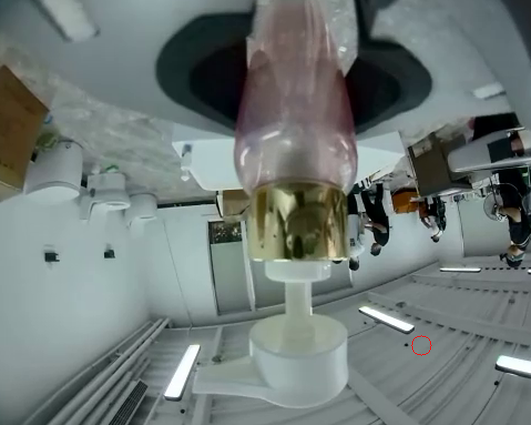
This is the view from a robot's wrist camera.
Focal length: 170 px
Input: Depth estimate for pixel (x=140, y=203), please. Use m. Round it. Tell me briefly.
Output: 2.8 m from the camera.
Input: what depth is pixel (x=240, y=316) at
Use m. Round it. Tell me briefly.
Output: About 3.5 m.
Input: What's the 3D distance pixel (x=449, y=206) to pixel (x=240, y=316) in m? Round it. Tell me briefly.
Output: It comes to 7.5 m.
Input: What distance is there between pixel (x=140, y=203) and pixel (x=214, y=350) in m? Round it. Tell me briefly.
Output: The distance is about 2.9 m.
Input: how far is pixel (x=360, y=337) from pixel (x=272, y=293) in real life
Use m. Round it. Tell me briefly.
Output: Around 2.2 m.
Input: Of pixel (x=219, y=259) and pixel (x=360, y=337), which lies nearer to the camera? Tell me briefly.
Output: That would be pixel (x=360, y=337).
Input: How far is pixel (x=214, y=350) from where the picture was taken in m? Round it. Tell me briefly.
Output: The depth is 2.3 m.
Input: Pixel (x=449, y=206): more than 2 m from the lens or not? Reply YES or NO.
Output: YES
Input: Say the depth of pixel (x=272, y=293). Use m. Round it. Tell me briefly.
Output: 3.8 m.
